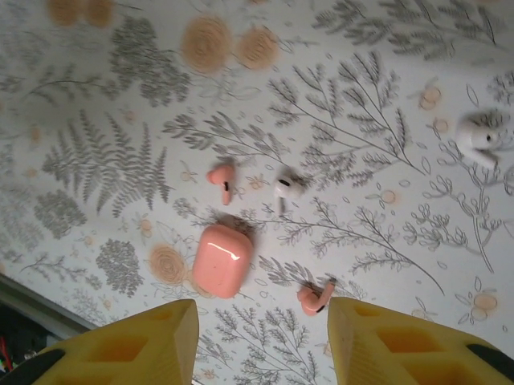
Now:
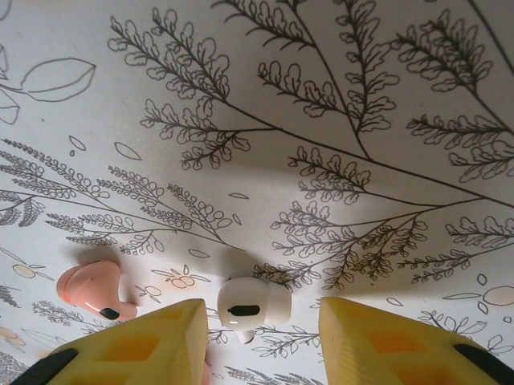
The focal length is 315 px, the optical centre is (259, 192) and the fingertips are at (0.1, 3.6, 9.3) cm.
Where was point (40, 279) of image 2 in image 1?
[190, 182]
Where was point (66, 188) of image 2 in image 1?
[229, 132]
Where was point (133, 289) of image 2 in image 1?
[233, 189]
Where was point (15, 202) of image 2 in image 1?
[205, 137]
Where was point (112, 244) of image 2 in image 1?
[235, 160]
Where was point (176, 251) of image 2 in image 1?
[260, 165]
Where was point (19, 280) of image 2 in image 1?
[179, 182]
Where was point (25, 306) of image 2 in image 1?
[170, 202]
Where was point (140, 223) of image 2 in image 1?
[251, 150]
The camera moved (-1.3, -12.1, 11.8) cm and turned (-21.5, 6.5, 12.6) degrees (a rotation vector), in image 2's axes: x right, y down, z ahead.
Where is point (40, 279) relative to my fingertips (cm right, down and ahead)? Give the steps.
Same point in image 1: (190, 182)
Lens distortion: small
With the camera's turn undone = (190, 182) rotated by (21.5, -6.5, -12.6) degrees = (130, 77)
Disparity in y = 77 - 279 = -202 px
Pixels from centre = 77 - 192 = -115 px
Depth = (focal length * move down - pixels from centre * move ahead) / disparity = (315 * (-12.1) - (-115) * 11.8) / (-202) = (-3811.5 - (-1357)) / (-202) = -2454.5 / (-202) = 12.2 cm
Right of the camera = (x - centre x) * depth / focal length = (40 - 259) * 12.2 / 315 = -8.5 cm
Down from the camera = (y - centre y) * depth / focal length = (279 - 192) * 12.2 / 315 = 3.4 cm
From the fingertips = (right, down, depth) - fingertips = (-8.5, 3.4, 12.2) - (0.1, 3.6, 9.3) = (-8.6, -0.2, 2.9) cm
If I closed now, would that point be between the fingertips? no
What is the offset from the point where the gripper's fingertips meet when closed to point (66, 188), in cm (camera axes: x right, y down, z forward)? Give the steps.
Same point in image 1: (229, 132)
Lens distortion: small
With the camera's turn undone = (229, 132) rotated by (21.5, -6.5, -12.6) degrees = (155, 6)
Disparity in y = 6 - 188 = -182 px
Pixels from centre = 6 - 192 = -186 px
Depth = (focal length * move down - pixels from centre * move ahead) / disparity = (315 * (-12.1) - (-186) * 11.8) / (-182) = (-3811.5 - (-2194.8)) / (-182) = -1616.7 / (-182) = 8.9 cm
Right of the camera = (x - centre x) * depth / focal length = (66 - 259) * 8.9 / 315 = -5.5 cm
Down from the camera = (y - centre y) * depth / focal length = (188 - 192) * 8.9 / 315 = -0.1 cm
From the fingertips = (right, down, depth) - fingertips = (-5.5, -0.1, 8.9) - (0.1, 3.6, 9.3) = (-5.6, -3.7, -0.4) cm
If I closed now, would that point be between the fingertips? no
